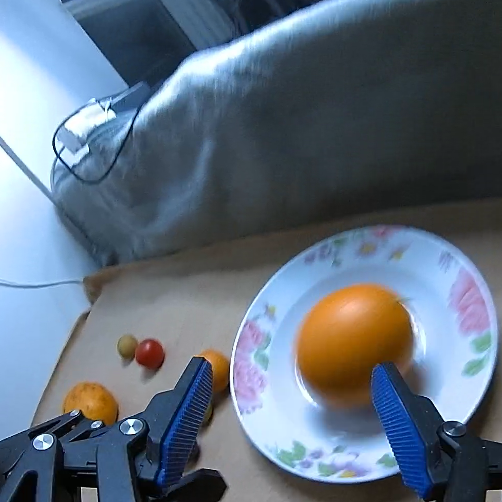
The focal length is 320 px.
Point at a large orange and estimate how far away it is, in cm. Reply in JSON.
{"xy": [358, 327], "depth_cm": 15.2}
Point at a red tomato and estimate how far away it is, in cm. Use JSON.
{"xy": [150, 355], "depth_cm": 30.2}
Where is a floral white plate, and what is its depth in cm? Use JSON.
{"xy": [313, 441], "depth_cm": 17.0}
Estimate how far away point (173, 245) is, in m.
0.37
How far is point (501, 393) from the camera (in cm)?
14.4
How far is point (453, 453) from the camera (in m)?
0.07
